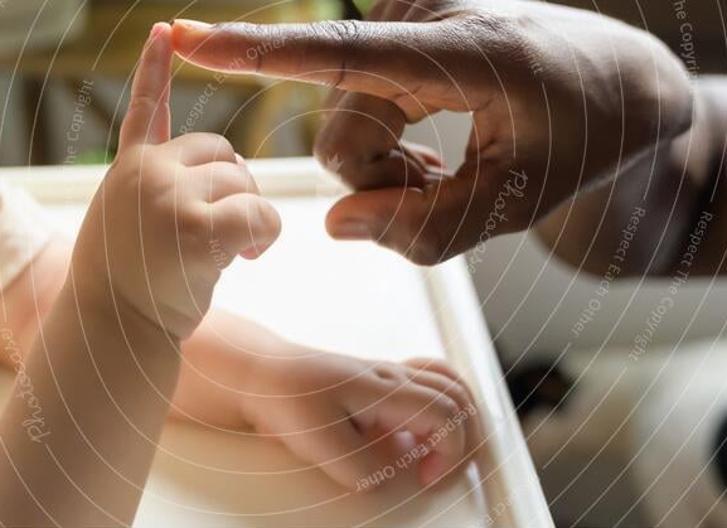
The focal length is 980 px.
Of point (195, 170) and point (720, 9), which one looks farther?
point (720, 9)

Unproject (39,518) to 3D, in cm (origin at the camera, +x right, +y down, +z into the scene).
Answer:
(-10, 8, 31)

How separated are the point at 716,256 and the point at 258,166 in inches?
7.0

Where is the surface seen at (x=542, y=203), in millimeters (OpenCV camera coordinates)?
(61, -21, 337)

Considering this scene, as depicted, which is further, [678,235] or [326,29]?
[678,235]

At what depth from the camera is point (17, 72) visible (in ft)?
1.10

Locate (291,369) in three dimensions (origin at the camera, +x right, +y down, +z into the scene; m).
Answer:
(-0.03, 0.04, 0.35)

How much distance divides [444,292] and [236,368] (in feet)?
0.28

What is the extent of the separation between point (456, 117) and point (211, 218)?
87 mm

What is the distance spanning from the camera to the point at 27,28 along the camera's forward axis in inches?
12.8

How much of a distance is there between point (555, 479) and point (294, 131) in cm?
15

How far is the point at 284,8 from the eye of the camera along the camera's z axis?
338mm

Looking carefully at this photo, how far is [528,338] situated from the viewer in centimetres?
37

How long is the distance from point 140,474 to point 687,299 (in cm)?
21

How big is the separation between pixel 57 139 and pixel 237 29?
0.36 feet

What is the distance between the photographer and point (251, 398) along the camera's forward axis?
338 mm

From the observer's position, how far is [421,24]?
1.00 ft

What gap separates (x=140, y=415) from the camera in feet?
1.01

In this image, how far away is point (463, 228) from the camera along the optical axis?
1.08 ft

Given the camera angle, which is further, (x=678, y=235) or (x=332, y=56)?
(x=678, y=235)

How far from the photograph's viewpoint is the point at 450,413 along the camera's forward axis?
35cm
